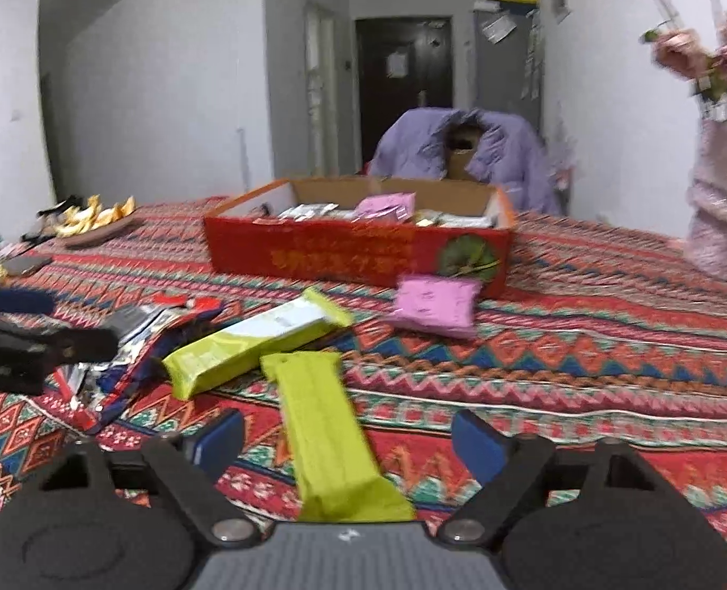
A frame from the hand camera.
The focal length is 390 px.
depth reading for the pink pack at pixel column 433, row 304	31.0cm
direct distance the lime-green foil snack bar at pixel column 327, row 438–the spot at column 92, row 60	423.8cm
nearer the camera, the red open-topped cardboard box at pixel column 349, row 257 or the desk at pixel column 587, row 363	the desk
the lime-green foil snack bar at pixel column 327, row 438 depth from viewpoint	18.7cm
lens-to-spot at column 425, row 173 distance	120.2cm
